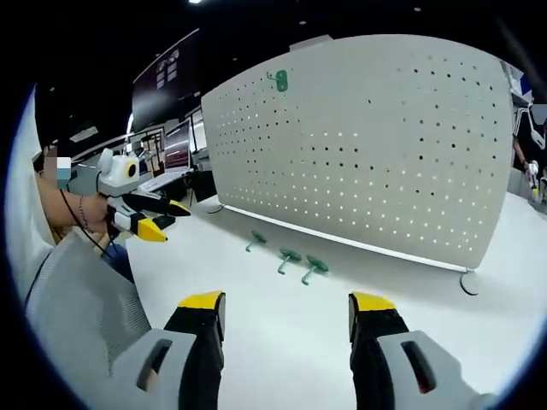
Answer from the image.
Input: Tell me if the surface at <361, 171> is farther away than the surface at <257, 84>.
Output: No.
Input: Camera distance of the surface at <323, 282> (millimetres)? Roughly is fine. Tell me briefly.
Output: Somewhere near 258 mm.
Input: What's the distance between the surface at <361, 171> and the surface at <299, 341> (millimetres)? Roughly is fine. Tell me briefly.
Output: Estimated: 259 mm.
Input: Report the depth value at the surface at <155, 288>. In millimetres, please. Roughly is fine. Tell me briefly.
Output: 255 mm.
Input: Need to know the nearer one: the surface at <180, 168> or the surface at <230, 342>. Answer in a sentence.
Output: The surface at <230, 342> is closer.
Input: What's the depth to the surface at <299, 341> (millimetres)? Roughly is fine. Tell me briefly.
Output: About 172 mm.
